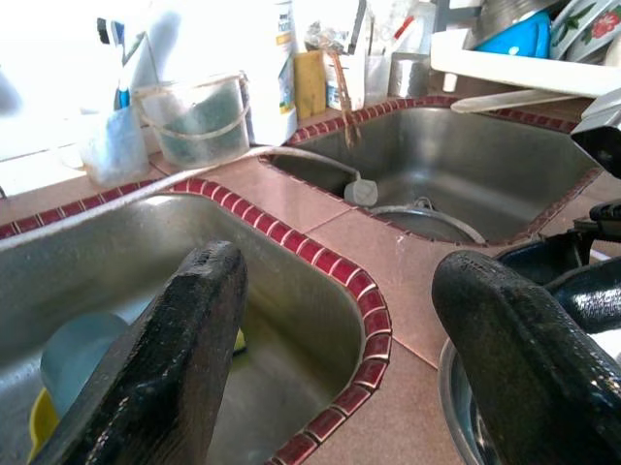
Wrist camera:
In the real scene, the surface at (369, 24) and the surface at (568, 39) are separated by 333 millimeters, point to point.
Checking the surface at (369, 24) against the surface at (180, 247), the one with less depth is the surface at (180, 247).
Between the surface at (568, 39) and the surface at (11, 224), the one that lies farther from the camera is the surface at (568, 39).
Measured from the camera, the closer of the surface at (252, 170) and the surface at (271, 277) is the surface at (271, 277).
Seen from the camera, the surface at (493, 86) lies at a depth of 698 millimeters.
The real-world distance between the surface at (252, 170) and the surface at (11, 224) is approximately 242 millimeters.
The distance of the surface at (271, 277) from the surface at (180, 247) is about 140 millimeters.
